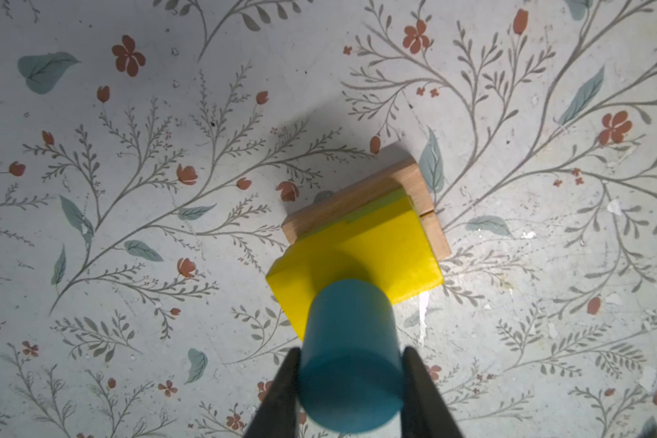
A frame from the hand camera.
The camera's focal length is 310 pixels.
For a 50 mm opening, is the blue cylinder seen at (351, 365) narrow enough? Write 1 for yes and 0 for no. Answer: 1
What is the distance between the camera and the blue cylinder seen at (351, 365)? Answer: 78 mm
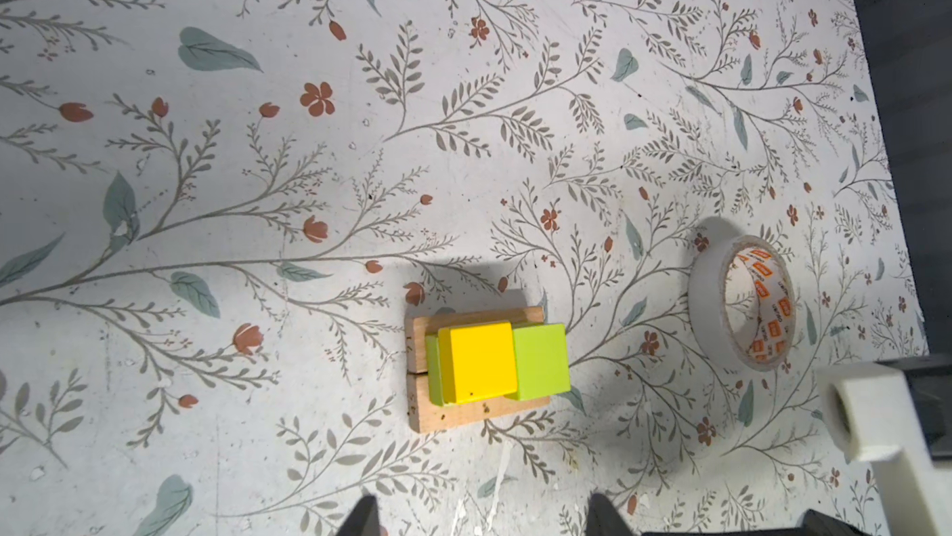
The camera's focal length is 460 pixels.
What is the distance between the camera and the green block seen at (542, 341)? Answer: 213 mm
